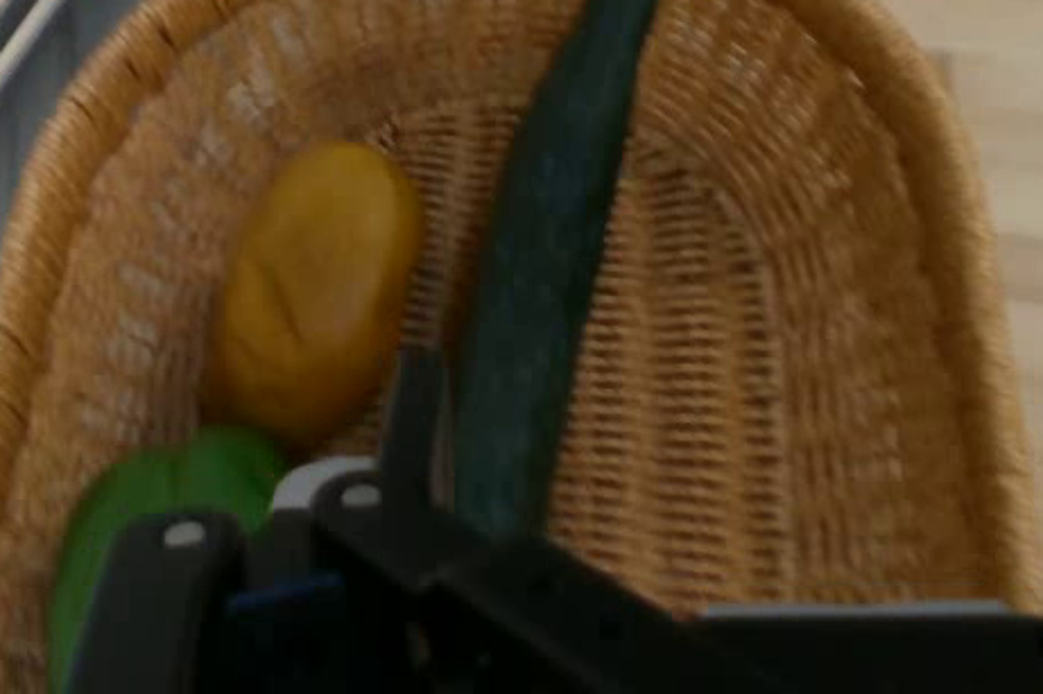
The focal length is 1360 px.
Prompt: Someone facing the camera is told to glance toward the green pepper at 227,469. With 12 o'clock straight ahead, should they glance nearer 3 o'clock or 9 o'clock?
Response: 3 o'clock

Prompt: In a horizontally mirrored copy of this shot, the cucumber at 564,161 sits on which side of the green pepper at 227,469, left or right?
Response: left

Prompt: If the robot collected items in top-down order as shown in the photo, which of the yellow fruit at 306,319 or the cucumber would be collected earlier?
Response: the cucumber

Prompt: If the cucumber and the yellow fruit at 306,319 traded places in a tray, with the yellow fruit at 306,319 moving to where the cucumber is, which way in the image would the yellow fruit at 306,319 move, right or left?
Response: right

